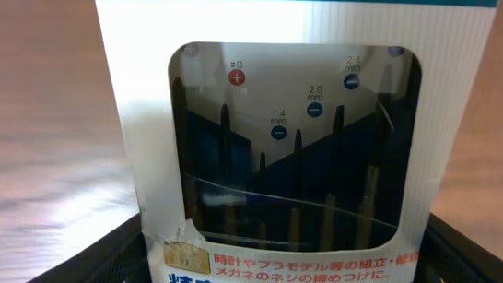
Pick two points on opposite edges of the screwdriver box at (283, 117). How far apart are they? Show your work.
Physical size ≈ 7.4 cm
Endpoints: (120, 117), (461, 117)
Size in pixels = 461 - 120 = 341 px
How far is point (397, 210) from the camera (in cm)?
7.4
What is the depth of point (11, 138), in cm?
19.1
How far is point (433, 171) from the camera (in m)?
0.069
